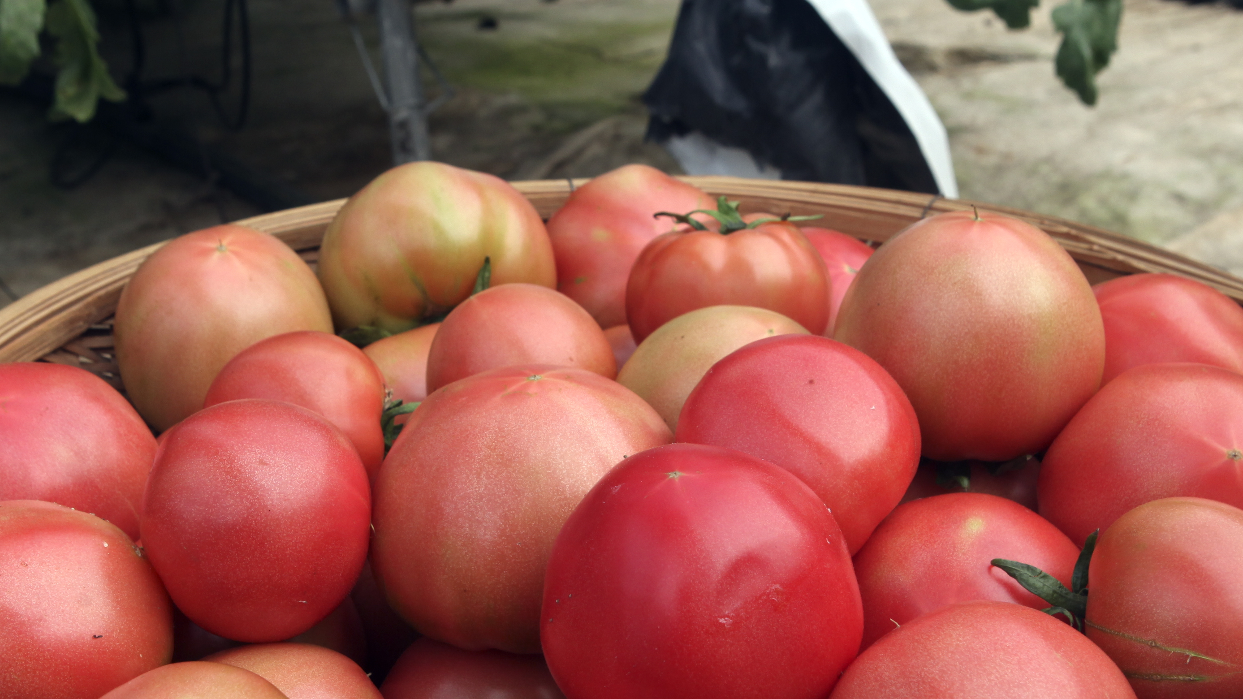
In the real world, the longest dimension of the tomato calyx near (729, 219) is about 0.062 m.
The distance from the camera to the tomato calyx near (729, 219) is 0.667 m.
